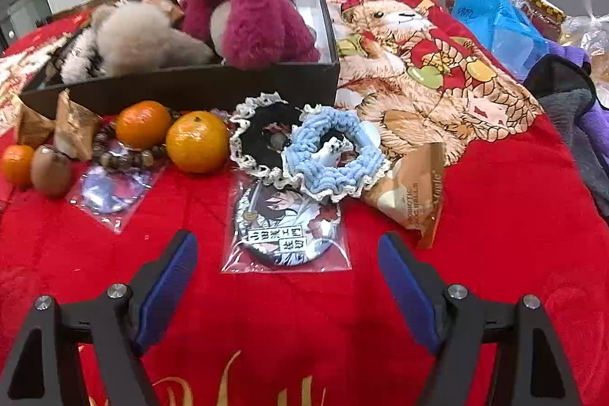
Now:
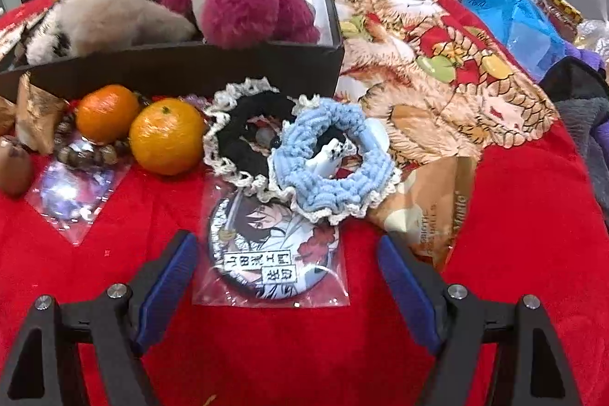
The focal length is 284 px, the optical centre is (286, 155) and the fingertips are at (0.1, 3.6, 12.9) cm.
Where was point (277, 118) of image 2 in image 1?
[287, 125]
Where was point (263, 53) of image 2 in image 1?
[273, 71]
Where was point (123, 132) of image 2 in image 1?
[159, 139]
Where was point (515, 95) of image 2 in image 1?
[499, 94]
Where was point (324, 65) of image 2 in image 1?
[324, 79]
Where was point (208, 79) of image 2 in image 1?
[226, 95]
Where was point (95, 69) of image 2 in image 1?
[126, 88]
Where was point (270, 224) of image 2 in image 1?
[285, 206]
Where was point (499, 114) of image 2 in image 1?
[483, 113]
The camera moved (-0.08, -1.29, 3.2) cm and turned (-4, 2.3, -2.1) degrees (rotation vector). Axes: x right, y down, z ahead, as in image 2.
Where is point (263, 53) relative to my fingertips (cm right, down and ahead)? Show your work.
Match in image 1: (273, 71)
Lens distortion: small
With the camera's turn undone = (273, 71) rotated by (4, -2.3, 2.1) degrees = (265, 48)
Disparity in y = 48 - 53 = -5 px, too small to triangulate
Depth ≈ 14.4 cm
Right of the camera ≈ -1.2 cm
Down from the camera ≈ -5.4 cm
From the fingertips = (right, down, depth) - fingertips = (-1.2, -5.4, 14.4) - (0.1, 3.6, 12.9) = (-1.3, -9.0, 1.5) cm
Would the fingertips close on that exact spot? no
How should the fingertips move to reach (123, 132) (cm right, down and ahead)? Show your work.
Match in image 1: (159, 139)
Lens distortion: too large to triangulate
Depth ≈ 13.9 cm
Right of the camera ≈ -9.0 cm
Down from the camera ≈ -1.3 cm
From the fingertips = (right, down, depth) - fingertips = (-9.0, -1.3, 13.9) - (0.1, 3.6, 12.9) = (-9.1, -4.9, 1.0) cm
Would the fingertips close on that exact spot? no
